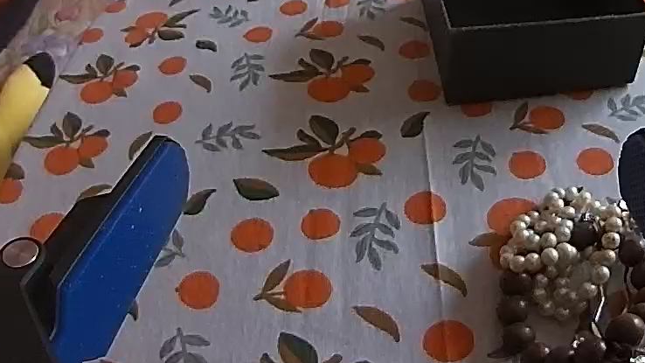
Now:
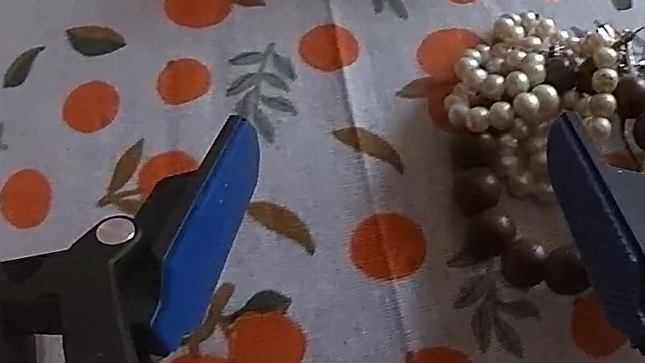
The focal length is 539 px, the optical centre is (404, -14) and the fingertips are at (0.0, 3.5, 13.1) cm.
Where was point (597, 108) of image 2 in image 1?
[602, 260]
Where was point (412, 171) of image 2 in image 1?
[472, 294]
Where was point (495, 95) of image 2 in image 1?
[532, 248]
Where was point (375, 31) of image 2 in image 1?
[459, 198]
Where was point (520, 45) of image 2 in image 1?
[560, 212]
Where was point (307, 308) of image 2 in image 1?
out of view
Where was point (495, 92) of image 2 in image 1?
[533, 246]
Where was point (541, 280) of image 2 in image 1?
out of view
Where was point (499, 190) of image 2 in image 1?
[528, 311]
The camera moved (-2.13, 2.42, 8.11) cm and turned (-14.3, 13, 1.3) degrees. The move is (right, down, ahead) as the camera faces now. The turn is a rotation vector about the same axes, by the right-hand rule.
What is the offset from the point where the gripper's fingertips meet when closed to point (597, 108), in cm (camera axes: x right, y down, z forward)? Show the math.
Same point in image 1: (602, 260)
Lens distortion: too large to triangulate
Depth ≈ 15.6 cm
Right of the camera ≈ 6.0 cm
Down from the camera ≈ 3.8 cm
From the fingertips = (right, down, depth) - fingertips = (6.0, 3.8, 15.6) - (0.0, 3.5, 13.1) = (6.0, 0.3, 2.5) cm
Between the fingers? no
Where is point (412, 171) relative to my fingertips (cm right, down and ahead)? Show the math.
Same point in image 1: (472, 294)
Lens distortion: too large to triangulate
Depth ≈ 15.8 cm
Right of the camera ≈ 0.2 cm
Down from the camera ≈ 5.6 cm
From the fingertips = (right, down, depth) - fingertips = (0.2, 5.6, 15.8) - (0.0, 3.5, 13.1) = (0.2, 2.1, 2.7) cm
Between the fingers? no
